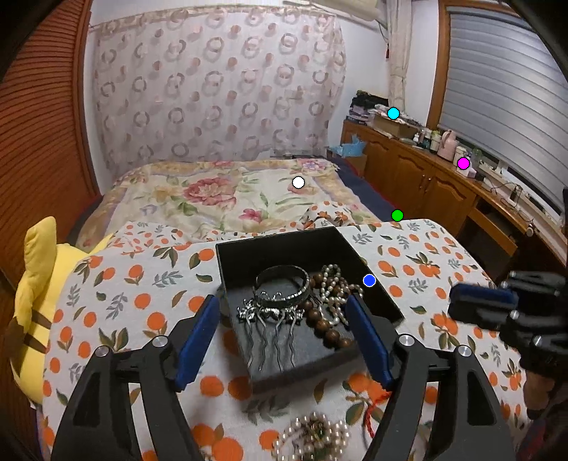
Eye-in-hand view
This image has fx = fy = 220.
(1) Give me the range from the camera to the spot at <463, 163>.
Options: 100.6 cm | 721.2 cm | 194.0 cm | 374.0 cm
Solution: 100.6 cm
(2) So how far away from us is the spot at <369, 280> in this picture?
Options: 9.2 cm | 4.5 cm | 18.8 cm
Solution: 18.8 cm
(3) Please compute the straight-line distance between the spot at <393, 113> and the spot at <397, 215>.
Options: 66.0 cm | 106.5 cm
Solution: 106.5 cm
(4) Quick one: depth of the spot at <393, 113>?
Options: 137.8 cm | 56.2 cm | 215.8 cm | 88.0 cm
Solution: 137.8 cm
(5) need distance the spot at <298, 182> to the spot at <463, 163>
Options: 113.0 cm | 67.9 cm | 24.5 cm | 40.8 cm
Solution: 113.0 cm
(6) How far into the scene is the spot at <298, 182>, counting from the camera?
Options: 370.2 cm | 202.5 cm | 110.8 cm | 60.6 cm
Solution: 110.8 cm
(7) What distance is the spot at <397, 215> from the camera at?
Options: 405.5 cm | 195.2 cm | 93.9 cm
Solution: 93.9 cm
